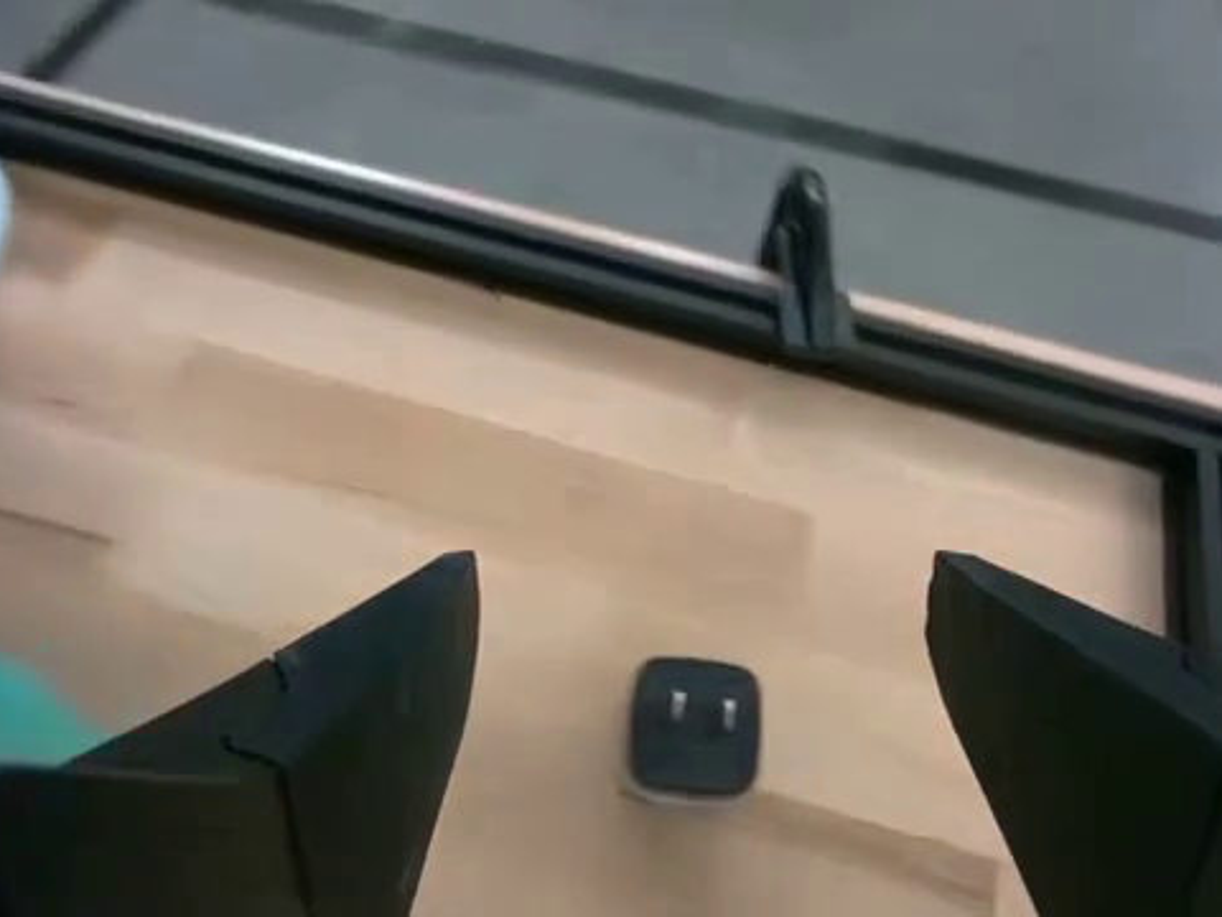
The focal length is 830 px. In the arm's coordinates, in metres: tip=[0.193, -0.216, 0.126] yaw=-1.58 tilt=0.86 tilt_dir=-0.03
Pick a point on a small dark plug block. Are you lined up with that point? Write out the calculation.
Small dark plug block: pixel (696, 727)
Where the gripper would land if lowered vertically: (672, 733)
Gap right in the picture ~ 0.006 m
Gap up in the picture ~ 0.001 m
Picture right, in the arm's axes = (cos(yaw), sin(yaw)) = (cos(-1.58), sin(-1.58)) = (-0.009, -1.000)
Picture up, in the arm's axes = (-sin(yaw), cos(yaw)) = (1.000, -0.009)
Move = gap right * picture right + gap up * picture up = 0.006 * (-0.009, -1.000) + 0.001 * (1.000, -0.009) = (0.001, -0.006) m
New position = tip + move = (0.193, -0.216) + (0.001, -0.006) = (0.194, -0.222) m
Length of the move = sqrt(0.001**2 + (-0.006)**2) = 0.006 m
Lined up (within 0.02 m)? 0.006 < 0.02, so yes
